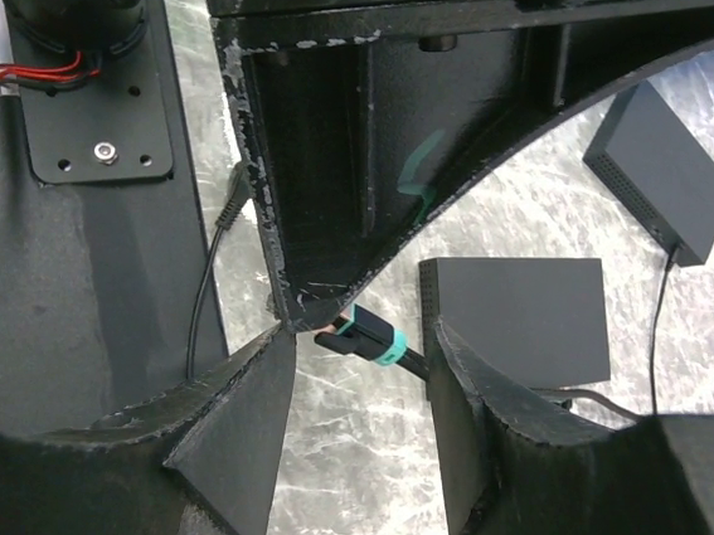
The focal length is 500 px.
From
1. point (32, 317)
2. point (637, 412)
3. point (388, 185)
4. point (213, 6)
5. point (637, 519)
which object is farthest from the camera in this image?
point (637, 412)

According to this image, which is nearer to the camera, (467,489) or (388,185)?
(467,489)

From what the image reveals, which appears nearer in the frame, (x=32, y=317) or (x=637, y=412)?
(x=32, y=317)

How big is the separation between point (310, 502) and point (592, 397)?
0.821ft

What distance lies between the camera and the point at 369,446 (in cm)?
32.9

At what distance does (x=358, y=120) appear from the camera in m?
0.099

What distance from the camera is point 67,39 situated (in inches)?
10.21

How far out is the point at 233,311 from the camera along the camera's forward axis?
30.5 centimetres

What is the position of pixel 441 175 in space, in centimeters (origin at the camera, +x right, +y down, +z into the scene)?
(2.0, -2.1, 11.4)

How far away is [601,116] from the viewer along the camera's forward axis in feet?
1.471

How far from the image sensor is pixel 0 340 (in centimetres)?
25.3

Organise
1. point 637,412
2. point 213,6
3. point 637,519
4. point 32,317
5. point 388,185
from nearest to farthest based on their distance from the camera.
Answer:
point 637,519
point 213,6
point 388,185
point 32,317
point 637,412

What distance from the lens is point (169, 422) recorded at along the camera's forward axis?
0.248 ft

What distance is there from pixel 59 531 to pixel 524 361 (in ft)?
1.132

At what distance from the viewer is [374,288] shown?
0.343m

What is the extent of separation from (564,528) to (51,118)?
1.010ft

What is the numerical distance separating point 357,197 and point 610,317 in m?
0.391

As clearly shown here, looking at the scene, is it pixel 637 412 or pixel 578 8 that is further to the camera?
pixel 637 412

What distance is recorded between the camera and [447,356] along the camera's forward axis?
0.362 ft

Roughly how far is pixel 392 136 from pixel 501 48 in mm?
27

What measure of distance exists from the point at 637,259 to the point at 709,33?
41.1 centimetres

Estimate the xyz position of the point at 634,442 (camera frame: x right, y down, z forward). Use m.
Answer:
(0.019, 0.012, 0.034)

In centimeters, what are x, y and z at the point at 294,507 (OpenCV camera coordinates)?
(-3.9, 14.9, 30.6)
